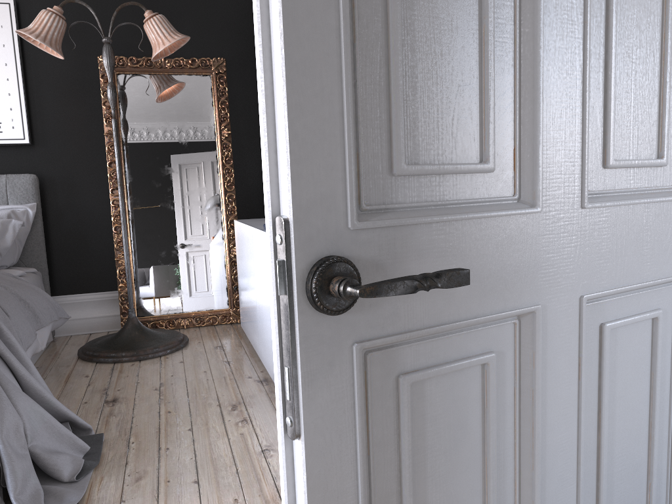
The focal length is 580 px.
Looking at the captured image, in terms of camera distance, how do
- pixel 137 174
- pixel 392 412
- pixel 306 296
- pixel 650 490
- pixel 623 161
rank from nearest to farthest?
pixel 306 296 → pixel 392 412 → pixel 623 161 → pixel 650 490 → pixel 137 174

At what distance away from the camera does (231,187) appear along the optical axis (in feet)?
15.9

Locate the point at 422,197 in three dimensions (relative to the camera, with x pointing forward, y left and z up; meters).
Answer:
(0.86, -0.13, 0.10)

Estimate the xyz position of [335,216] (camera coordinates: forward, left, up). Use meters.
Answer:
(0.76, 0.00, 0.06)

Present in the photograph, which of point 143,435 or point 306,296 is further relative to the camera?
point 143,435

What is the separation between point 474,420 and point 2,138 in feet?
14.9

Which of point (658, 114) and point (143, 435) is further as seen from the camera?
point (143, 435)

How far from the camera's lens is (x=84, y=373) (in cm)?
368

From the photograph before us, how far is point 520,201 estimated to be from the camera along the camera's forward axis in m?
0.97

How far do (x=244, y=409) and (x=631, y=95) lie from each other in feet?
7.84

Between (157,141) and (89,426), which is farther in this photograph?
(157,141)

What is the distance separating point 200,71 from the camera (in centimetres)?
474

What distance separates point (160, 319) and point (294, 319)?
4.20 m

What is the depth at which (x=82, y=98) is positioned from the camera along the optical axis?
456 cm

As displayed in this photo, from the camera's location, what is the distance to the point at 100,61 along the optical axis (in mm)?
4515

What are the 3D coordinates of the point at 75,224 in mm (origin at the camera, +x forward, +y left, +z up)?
(4657, 2088, 316)

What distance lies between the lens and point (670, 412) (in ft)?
4.21

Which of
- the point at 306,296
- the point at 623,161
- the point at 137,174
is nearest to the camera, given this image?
the point at 306,296

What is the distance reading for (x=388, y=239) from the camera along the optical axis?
0.81m

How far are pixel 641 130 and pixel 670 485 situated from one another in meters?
0.80

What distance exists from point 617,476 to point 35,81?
4720 mm

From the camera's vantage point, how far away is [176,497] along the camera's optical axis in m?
2.15

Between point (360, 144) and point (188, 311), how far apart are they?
4.22 metres
